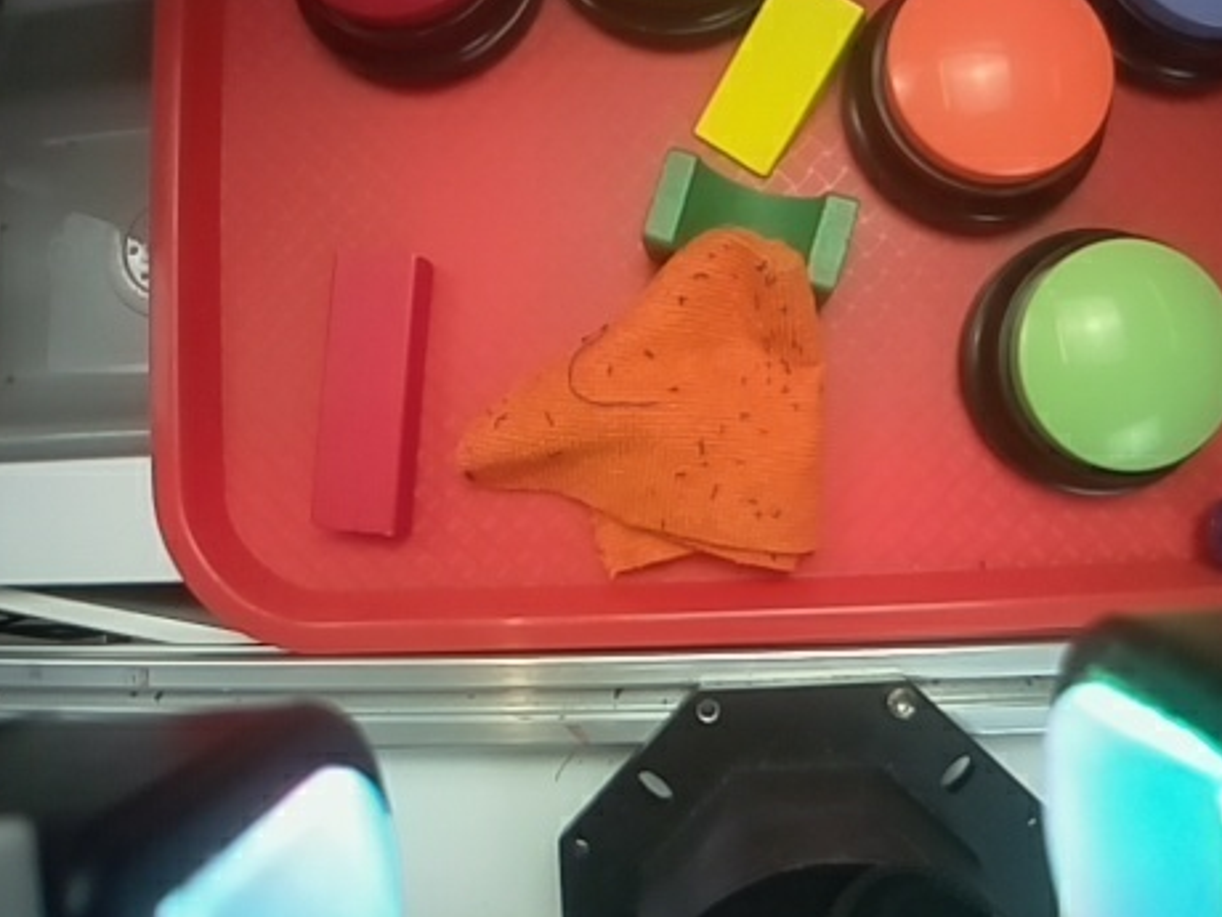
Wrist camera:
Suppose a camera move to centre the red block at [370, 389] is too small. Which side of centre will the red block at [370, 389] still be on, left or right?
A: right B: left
B
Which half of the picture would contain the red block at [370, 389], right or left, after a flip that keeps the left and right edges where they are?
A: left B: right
A
